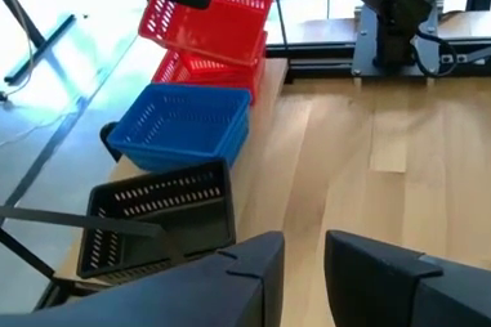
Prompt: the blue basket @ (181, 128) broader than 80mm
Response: yes

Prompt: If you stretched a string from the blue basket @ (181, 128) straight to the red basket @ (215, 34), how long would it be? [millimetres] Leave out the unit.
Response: 145

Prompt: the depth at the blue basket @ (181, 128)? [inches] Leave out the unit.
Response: 23.7

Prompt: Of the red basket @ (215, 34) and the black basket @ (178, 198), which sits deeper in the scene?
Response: red basket

